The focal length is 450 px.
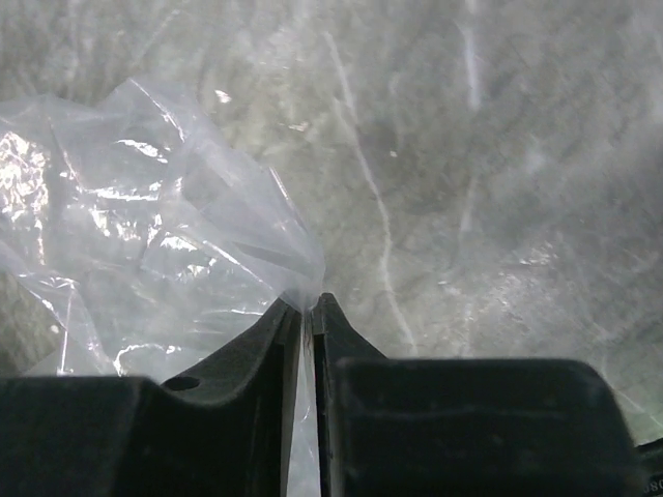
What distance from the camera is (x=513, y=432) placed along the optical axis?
3.1 centimetres

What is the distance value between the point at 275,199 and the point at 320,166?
0.090 ft

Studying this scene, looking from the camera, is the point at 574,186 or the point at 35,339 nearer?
the point at 574,186

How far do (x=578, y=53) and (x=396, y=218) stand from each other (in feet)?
0.259

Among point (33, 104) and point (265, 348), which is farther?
point (33, 104)

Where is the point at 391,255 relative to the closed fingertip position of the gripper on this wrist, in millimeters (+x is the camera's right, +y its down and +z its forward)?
(32, -15, 33)

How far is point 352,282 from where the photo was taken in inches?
7.67

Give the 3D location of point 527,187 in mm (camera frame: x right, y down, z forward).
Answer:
(66, -20, 152)

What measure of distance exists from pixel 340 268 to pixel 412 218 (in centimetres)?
4.0

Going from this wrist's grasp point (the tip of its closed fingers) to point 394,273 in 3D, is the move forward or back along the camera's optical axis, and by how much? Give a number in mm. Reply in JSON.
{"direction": "forward", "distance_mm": 36}

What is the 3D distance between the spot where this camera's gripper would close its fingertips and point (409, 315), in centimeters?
5.9

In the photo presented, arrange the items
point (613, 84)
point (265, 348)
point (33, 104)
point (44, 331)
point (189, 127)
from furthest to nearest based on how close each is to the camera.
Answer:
point (44, 331), point (33, 104), point (189, 127), point (613, 84), point (265, 348)

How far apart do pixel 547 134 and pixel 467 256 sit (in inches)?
2.00

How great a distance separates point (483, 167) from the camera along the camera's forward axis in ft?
0.509

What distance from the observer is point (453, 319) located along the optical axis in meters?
0.183

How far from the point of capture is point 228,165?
0.195 meters

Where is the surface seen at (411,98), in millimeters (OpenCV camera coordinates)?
(28, -52, 155)

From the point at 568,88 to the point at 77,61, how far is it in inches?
8.08

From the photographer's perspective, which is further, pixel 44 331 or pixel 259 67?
pixel 44 331

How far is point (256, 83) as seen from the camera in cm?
17.5

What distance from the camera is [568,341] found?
16.8 cm

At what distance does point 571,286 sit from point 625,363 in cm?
3.6

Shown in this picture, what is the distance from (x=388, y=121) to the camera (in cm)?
16.1

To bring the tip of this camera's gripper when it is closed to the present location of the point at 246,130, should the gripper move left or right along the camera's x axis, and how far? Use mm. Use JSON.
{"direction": "left", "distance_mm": 27}

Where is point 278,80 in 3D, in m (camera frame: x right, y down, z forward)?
(-0.020, -0.064, 0.171)

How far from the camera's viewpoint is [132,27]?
0.186 metres

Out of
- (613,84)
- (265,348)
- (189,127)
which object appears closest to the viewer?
(265,348)
